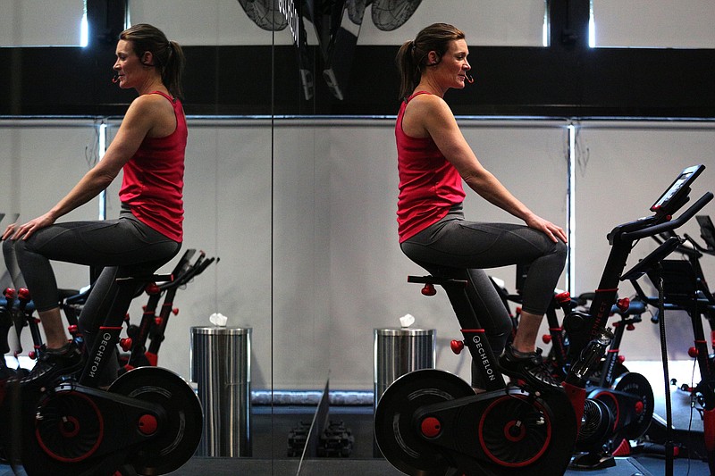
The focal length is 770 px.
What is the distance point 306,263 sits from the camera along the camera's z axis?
4102 mm

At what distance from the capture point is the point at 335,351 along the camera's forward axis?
260 inches

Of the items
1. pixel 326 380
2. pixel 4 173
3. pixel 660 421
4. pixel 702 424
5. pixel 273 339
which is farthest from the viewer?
pixel 326 380

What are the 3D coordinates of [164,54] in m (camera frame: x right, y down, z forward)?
(-0.29, -0.28, 1.17)

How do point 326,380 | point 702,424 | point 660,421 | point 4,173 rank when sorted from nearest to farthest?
point 4,173, point 702,424, point 660,421, point 326,380

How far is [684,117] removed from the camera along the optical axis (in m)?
6.31

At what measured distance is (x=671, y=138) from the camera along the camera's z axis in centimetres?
642

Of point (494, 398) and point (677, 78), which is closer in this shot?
point (494, 398)

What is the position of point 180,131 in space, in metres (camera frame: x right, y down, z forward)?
(-0.31, -0.19, 1.34)

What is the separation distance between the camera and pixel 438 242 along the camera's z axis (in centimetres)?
251

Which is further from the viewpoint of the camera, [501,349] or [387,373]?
[387,373]

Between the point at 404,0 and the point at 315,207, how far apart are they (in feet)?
4.53

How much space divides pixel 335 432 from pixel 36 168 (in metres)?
4.07

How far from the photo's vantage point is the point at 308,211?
4.32 m

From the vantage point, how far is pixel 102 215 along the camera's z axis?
1.00 meters

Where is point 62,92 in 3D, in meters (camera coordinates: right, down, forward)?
(-0.33, -0.16, 0.87)

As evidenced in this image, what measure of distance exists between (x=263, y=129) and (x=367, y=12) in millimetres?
4537

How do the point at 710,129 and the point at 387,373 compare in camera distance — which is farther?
the point at 710,129

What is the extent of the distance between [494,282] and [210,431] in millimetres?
3429

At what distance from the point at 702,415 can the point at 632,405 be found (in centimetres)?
46

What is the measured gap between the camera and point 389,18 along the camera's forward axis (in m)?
4.61

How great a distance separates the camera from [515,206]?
2469 millimetres

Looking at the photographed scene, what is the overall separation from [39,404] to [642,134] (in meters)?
6.29
